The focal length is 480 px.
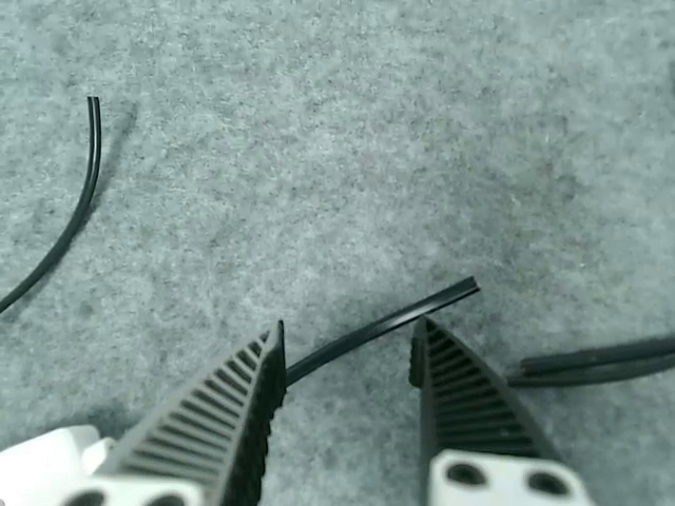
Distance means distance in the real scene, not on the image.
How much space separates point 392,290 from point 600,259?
0.076m

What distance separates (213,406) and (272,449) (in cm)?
7.0

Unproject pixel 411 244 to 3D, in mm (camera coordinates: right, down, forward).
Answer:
(28, -4, 176)

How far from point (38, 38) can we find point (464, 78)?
18.7cm

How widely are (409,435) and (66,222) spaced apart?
0.148 metres

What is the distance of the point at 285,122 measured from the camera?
0.634ft

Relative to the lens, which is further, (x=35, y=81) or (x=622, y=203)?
(x=35, y=81)

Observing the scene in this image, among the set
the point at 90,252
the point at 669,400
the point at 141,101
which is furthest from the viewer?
the point at 141,101

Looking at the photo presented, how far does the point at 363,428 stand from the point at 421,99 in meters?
0.129

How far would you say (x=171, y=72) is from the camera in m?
0.202

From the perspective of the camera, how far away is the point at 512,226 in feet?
0.581

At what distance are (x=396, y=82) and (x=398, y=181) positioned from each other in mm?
45

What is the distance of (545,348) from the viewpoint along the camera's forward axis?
0.164 m

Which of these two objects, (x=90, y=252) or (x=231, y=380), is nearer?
(x=231, y=380)

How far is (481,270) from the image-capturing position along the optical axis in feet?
0.566

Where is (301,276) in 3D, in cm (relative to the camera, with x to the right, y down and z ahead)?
(-1.2, 0.8, 17.3)

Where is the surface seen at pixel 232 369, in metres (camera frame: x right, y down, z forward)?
(-0.023, 0.026, 0.107)

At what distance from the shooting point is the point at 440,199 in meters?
0.181

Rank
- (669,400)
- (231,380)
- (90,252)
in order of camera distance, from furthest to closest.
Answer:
(90,252), (669,400), (231,380)

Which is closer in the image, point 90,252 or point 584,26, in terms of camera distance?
point 90,252

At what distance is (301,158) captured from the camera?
0.188 m

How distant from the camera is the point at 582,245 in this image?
17.4 centimetres

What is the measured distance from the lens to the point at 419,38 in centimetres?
20.4
